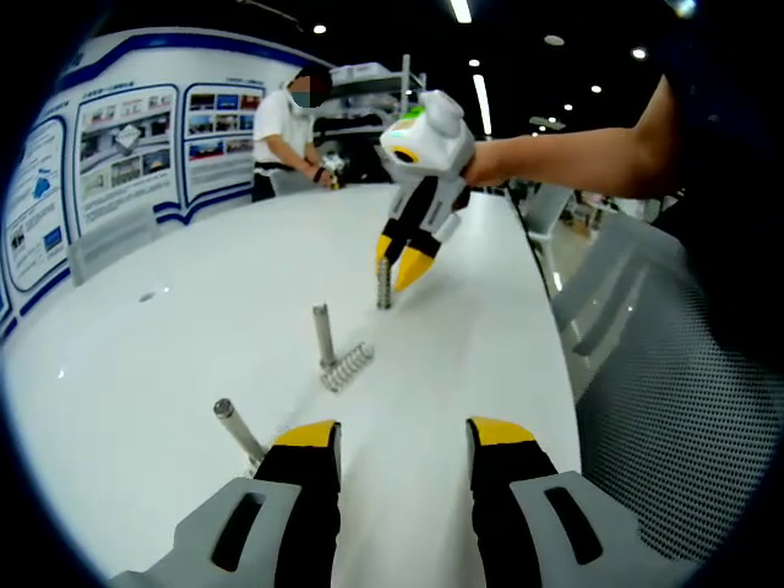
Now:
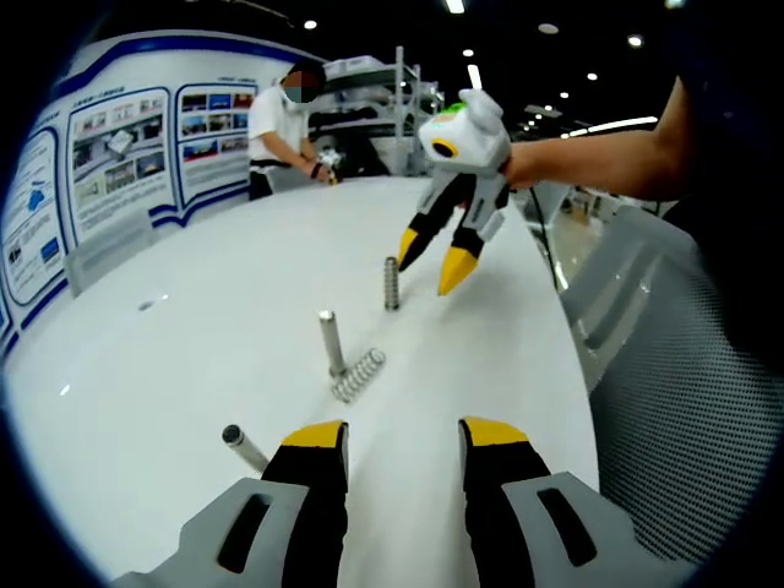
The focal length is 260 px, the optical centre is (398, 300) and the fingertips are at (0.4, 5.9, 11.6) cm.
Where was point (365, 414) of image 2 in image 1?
[355, 407]
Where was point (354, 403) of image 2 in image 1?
[342, 392]
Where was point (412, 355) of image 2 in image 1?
[401, 352]
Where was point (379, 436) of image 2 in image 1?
[370, 432]
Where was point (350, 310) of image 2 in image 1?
[344, 307]
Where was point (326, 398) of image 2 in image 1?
[315, 387]
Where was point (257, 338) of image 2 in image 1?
[253, 330]
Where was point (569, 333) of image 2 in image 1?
[557, 335]
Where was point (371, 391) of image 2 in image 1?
[360, 382]
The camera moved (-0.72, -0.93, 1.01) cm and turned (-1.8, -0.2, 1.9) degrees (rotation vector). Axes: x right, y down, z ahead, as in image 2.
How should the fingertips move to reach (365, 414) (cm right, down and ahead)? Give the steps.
Match in image 1: (355, 407)
Lens distortion: too large to triangulate
Depth by eye ≈ 17.1 cm
Right of the camera ≈ -2.3 cm
Down from the camera ≈ 8.1 cm
Offset = (right, down, depth) - fingertips = (-2.3, 8.1, 17.1) - (0.4, 5.9, 11.6) = (-2.7, 2.2, 5.5) cm
Between the fingers? no
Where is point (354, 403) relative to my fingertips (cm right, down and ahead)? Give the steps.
Match in image 1: (342, 392)
Lens distortion: too large to triangulate
Depth by eye ≈ 17.9 cm
Right of the camera ≈ -3.2 cm
Down from the camera ≈ 7.6 cm
Offset = (right, down, depth) - fingertips = (-3.2, 7.6, 17.9) - (0.4, 5.9, 11.6) = (-3.6, 1.7, 6.3) cm
Between the fingers? no
